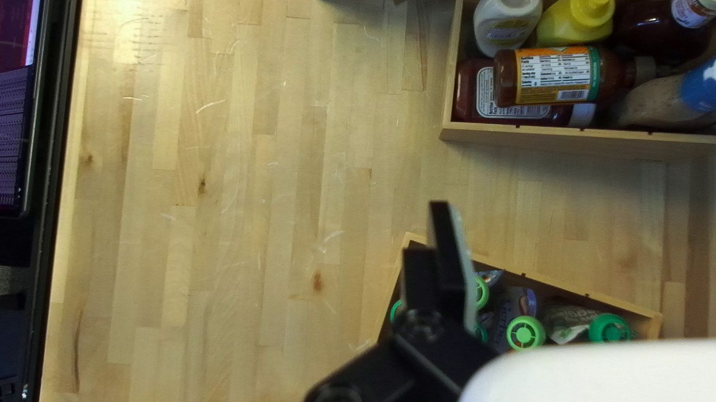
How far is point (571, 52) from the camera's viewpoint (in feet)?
1.711

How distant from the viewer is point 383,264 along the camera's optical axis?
634 millimetres

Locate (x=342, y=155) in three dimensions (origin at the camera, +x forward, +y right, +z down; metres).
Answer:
(0.647, -0.017, -0.053)

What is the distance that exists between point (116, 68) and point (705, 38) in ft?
2.049

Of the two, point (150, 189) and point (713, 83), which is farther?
point (150, 189)

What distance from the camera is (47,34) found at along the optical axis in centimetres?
66.4

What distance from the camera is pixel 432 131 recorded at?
643mm

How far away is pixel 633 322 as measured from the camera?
522 millimetres

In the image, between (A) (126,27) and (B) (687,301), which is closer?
(B) (687,301)

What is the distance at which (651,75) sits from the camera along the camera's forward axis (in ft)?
1.715

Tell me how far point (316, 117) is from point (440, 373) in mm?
569

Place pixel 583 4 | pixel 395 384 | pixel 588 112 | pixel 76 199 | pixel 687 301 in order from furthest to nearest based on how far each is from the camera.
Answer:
1. pixel 76 199
2. pixel 687 301
3. pixel 588 112
4. pixel 583 4
5. pixel 395 384

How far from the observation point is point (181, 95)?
2.179 feet

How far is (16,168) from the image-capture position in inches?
25.90

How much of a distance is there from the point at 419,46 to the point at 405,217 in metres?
0.201

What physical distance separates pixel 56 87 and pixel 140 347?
315mm

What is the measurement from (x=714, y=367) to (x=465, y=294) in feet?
0.163

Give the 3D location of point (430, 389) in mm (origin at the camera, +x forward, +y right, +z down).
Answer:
(109, 14, 37)

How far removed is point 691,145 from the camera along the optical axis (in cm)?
51.9

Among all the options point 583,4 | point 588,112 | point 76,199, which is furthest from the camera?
point 76,199

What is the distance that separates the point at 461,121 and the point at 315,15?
219mm

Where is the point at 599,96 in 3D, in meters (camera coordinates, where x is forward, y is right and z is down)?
(0.529, 0.234, -0.101)

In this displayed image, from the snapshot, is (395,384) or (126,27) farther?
(126,27)
